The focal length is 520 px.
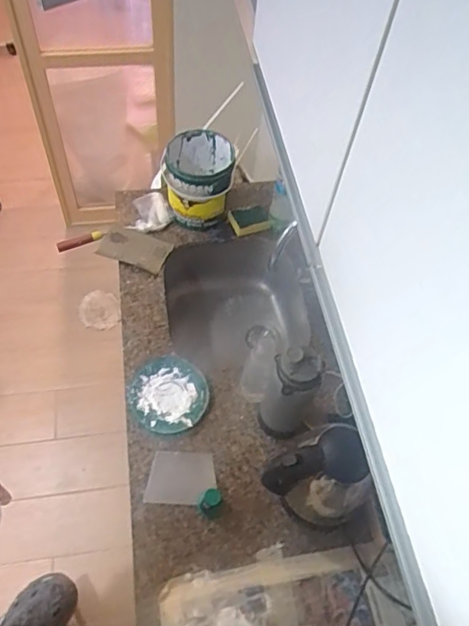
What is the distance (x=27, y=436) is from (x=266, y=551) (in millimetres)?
1297

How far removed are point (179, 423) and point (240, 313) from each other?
0.525 meters

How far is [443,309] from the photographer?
956 mm

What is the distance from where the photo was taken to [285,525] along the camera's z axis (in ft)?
3.329

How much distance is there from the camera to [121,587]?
1.735 meters

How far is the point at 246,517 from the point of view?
1014mm

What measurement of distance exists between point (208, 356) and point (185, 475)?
0.558 meters

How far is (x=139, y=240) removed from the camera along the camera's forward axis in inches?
51.52

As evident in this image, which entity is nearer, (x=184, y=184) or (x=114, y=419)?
(x=184, y=184)

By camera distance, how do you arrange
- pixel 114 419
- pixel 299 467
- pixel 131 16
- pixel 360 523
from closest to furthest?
pixel 299 467 → pixel 360 523 → pixel 131 16 → pixel 114 419

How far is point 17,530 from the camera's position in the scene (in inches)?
69.94

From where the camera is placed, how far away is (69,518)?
71.20 inches

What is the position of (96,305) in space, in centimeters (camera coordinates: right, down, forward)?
(-60.6, -3.5, 226.2)

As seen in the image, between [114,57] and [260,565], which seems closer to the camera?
[260,565]

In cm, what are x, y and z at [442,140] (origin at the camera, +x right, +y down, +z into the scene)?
(35.1, -29.2, 88.6)

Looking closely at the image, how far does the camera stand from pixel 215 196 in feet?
4.086

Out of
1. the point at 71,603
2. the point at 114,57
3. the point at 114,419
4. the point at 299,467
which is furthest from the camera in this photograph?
the point at 114,419

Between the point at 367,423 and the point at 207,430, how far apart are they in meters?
0.686

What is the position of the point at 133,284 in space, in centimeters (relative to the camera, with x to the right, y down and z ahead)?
(-24.9, -7.0, 126.8)

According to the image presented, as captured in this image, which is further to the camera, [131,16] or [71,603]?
[131,16]

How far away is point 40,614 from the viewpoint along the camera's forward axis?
3.743ft

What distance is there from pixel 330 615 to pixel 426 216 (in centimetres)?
70.6

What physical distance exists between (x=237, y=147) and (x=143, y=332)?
702 millimetres
